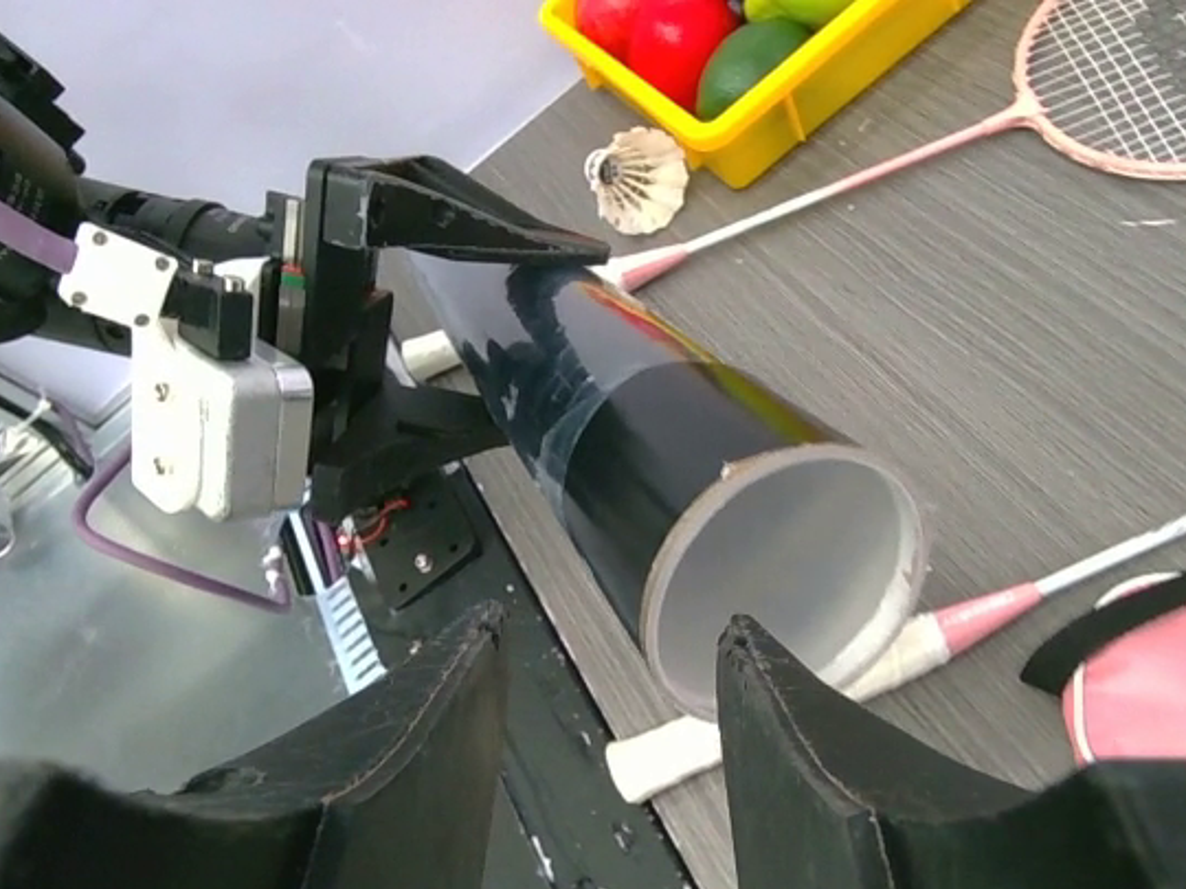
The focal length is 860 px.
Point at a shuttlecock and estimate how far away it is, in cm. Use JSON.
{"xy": [638, 176], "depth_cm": 57.5}
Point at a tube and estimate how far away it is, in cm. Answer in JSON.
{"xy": [712, 505], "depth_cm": 15.9}
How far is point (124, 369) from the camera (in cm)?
75.1
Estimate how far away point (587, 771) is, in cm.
43.4
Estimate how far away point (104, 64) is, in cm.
60.2
